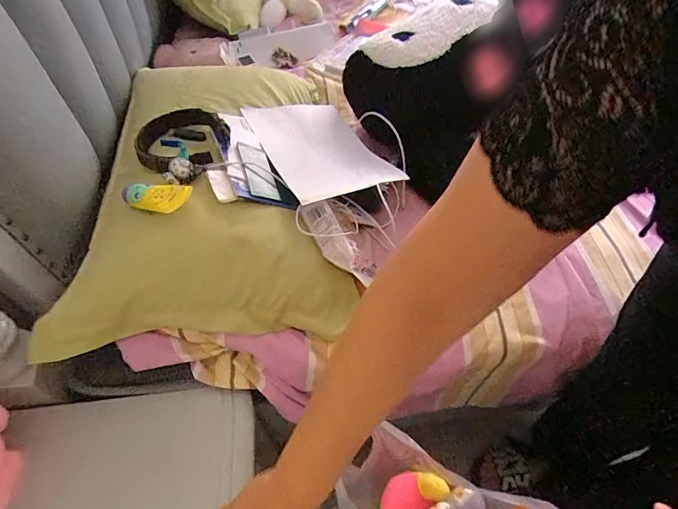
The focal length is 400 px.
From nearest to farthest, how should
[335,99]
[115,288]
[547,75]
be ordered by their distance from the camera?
[547,75]
[115,288]
[335,99]

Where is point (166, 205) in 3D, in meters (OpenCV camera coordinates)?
(-0.236, -0.067, 0.556)

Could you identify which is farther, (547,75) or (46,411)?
(46,411)

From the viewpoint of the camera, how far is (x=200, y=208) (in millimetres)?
567

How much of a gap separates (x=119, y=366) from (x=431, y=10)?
2.909 ft

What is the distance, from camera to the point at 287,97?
101.2 centimetres

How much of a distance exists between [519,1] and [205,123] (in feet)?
2.618

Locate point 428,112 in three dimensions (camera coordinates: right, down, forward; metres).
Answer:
(0.185, -0.291, 0.833)

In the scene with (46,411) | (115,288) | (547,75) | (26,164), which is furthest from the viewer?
(26,164)

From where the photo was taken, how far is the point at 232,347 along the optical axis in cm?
59.3

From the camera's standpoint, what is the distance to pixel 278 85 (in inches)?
38.57

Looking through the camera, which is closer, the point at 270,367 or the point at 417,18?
the point at 270,367

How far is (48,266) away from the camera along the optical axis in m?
0.651

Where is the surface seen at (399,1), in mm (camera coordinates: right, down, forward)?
(211, -878, 1402)

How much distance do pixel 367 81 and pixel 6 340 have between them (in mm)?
714

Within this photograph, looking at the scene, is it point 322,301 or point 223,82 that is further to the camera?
point 223,82

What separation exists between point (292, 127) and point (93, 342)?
1.665 ft

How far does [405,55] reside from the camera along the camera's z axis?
0.795m

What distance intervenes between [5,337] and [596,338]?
0.860 m

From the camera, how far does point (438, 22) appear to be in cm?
81.7

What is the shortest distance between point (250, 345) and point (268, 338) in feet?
0.094

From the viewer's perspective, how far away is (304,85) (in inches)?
40.74

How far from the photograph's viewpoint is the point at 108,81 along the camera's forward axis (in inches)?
32.97
